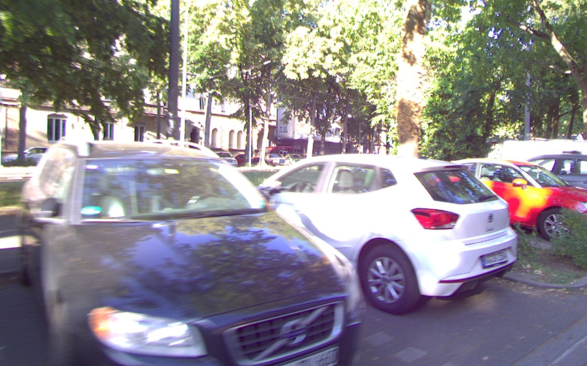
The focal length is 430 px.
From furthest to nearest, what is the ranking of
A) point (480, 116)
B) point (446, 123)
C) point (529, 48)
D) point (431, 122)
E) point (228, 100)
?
1. point (228, 100)
2. point (431, 122)
3. point (446, 123)
4. point (480, 116)
5. point (529, 48)

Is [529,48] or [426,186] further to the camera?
[529,48]

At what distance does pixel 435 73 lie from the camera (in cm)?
2990

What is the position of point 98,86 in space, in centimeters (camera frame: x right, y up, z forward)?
(-486, 233, 1080)

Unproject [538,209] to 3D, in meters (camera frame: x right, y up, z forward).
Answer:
(4.46, -0.46, 7.79)

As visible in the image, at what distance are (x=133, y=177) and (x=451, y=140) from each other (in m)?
27.9

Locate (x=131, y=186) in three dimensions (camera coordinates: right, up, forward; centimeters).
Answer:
(-122, -2, 328)

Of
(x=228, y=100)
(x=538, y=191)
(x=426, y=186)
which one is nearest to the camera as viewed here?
(x=426, y=186)

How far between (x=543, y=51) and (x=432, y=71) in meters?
11.3

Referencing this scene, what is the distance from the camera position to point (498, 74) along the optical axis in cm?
1909

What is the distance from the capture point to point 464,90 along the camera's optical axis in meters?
22.0

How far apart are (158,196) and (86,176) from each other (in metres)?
0.53

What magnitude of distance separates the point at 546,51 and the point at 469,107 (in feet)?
19.8

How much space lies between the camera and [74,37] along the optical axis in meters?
6.63

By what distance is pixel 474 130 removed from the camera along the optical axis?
23106 mm

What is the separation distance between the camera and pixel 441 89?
2653 centimetres

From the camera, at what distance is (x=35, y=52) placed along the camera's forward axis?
973 cm

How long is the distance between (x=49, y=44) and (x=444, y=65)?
23.7m

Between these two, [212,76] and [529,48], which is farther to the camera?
[212,76]

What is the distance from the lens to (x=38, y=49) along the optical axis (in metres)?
10.8

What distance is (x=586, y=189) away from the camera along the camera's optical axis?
752 cm

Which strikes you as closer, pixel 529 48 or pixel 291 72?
pixel 529 48

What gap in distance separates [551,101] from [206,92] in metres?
22.0
